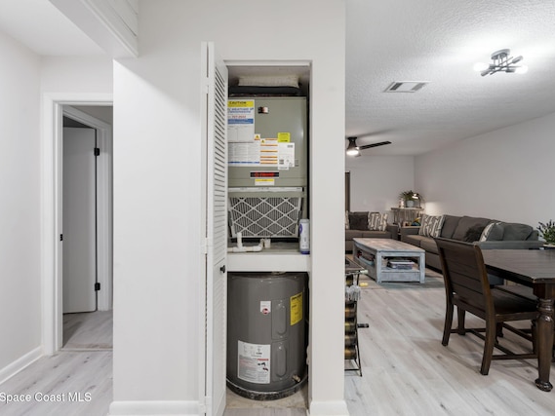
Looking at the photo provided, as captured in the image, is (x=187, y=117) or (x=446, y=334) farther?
(x=446, y=334)

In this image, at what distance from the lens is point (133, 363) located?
1.70 metres

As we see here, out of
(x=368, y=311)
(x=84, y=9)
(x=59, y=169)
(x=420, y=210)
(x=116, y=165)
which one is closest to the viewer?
(x=84, y=9)

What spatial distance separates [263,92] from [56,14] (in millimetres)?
1382

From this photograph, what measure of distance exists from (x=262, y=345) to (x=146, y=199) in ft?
3.58

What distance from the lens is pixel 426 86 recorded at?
10.7 feet

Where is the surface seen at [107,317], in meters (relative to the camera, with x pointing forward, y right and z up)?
(3.11, -1.78, -1.15)

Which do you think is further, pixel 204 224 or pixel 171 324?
pixel 171 324

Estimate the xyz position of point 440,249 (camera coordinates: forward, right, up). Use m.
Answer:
(2.56, 1.37, -0.35)

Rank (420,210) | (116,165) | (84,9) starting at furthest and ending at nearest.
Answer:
1. (420,210)
2. (116,165)
3. (84,9)

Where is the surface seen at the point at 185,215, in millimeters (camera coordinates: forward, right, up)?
(1702, -525, -45)

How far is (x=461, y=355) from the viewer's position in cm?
245

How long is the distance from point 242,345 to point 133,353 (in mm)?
623

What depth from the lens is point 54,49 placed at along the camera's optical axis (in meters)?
2.24

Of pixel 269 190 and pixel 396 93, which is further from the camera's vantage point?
pixel 396 93

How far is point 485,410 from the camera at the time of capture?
1.81 metres

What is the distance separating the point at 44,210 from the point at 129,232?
1231mm

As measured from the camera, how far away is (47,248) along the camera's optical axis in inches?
93.0

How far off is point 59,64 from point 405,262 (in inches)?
188

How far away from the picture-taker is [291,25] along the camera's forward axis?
1671 mm

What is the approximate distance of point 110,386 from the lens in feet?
6.54

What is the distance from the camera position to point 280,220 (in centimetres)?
196

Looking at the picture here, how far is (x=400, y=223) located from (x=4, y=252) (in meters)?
7.64
